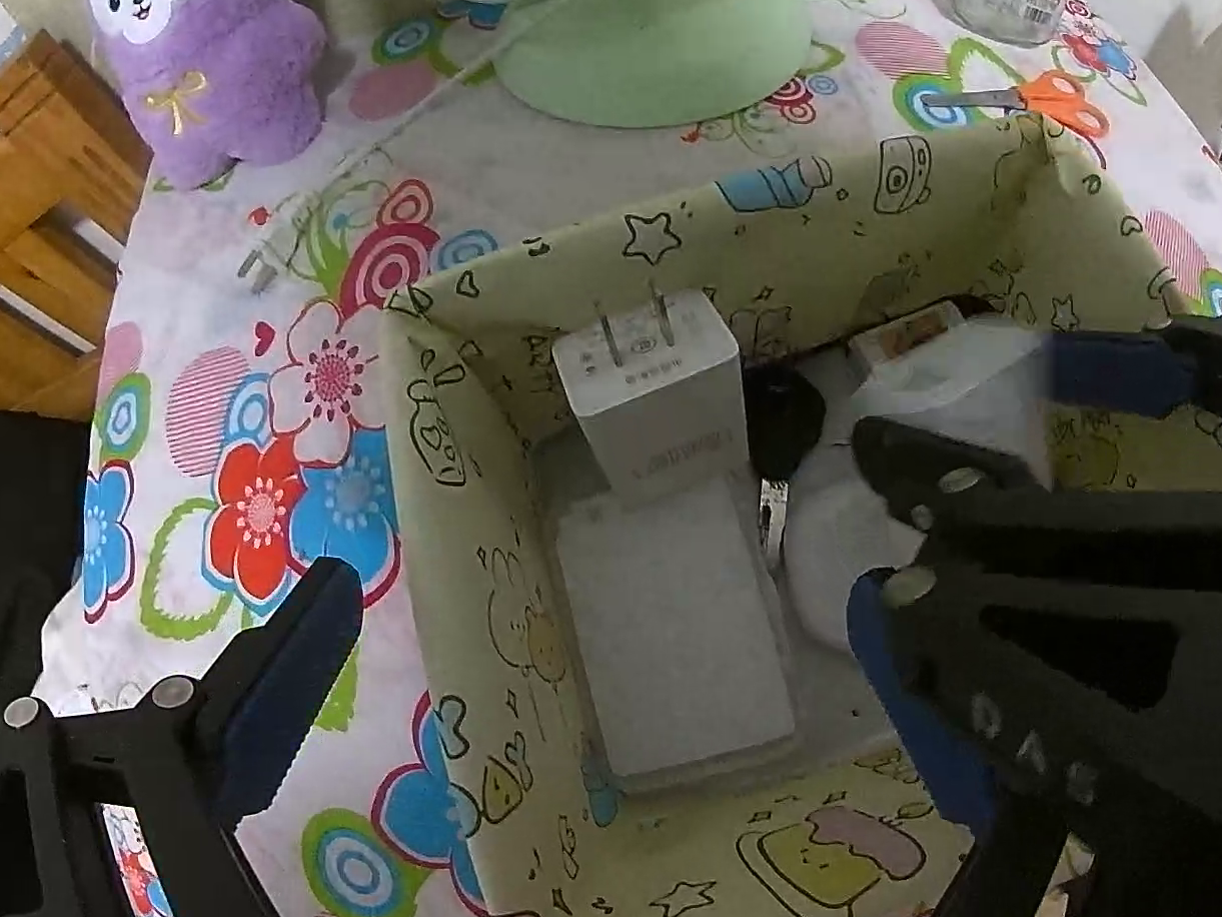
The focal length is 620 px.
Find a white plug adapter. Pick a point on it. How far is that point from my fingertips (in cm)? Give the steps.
Where the fingertips would meet: at (599, 551), depth ~ 13.1 cm
White plug adapter: at (656, 384), depth ~ 13.3 cm
Ahead = object depth - fingertip depth = 13.3 - 13.1 = 0.2 cm
Right of the fingertips ~ 1.2 cm
Down from the fingertips ~ -3.6 cm
Straight-line distance = sqrt(ahead**2 + right**2 + down**2) = sqrt(0.2**2 + 1.2**2 + (-3.6)**2) = 3.8 cm
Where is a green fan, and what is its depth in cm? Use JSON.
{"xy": [656, 24], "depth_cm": 26.7}
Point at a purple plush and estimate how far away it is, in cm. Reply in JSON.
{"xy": [195, 4], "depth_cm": 21.0}
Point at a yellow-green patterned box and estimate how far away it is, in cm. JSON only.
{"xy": [796, 214], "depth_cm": 13.4}
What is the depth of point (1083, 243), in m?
0.131
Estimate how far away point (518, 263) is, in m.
0.132
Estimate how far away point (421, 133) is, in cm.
29.2
